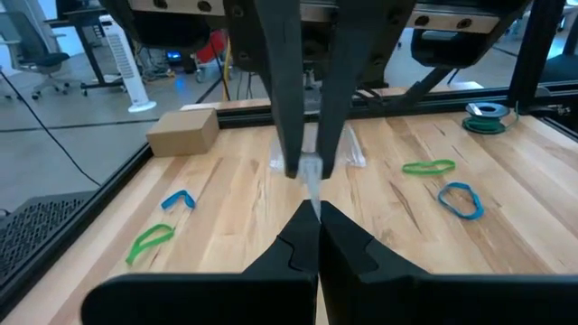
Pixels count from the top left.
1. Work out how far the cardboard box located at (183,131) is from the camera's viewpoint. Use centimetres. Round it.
about 53 centimetres
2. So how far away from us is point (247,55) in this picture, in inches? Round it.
about 6 inches
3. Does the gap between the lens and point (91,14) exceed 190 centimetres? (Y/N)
Y
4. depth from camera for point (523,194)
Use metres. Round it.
about 0.36 metres
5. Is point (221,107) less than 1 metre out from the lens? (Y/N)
Y
